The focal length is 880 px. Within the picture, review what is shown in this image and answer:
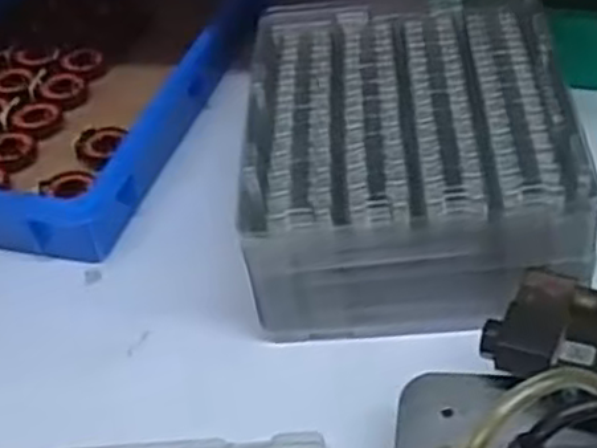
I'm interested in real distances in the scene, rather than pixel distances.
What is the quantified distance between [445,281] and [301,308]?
88mm

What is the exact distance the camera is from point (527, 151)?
50.9 centimetres

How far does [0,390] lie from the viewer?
1.840ft

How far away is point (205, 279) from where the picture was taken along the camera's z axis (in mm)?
605

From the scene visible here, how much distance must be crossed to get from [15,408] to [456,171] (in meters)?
0.291

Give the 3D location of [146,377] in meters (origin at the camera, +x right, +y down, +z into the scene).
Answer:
(-0.088, 0.090, 0.550)

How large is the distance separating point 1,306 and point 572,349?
373 millimetres

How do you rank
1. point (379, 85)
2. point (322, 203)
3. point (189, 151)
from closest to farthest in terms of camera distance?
1. point (322, 203)
2. point (379, 85)
3. point (189, 151)

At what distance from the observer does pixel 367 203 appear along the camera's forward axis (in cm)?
50.0

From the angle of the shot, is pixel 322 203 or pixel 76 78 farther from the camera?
pixel 76 78

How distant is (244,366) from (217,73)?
315 mm

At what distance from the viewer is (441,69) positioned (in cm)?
58.1

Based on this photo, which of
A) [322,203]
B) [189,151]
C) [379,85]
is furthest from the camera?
[189,151]

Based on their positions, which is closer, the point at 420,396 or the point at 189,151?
the point at 420,396

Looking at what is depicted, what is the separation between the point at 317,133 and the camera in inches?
21.88

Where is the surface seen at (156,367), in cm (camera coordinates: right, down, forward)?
(-8.3, 8.6, 55.6)

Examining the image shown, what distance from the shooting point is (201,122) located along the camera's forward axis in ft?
2.369

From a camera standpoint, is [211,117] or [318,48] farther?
[211,117]

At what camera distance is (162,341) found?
1.878ft

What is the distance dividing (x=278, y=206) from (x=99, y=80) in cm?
31.6

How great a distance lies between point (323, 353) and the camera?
54.0 centimetres

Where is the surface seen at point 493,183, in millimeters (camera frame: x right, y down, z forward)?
(113, -23, 499)

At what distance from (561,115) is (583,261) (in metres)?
0.097
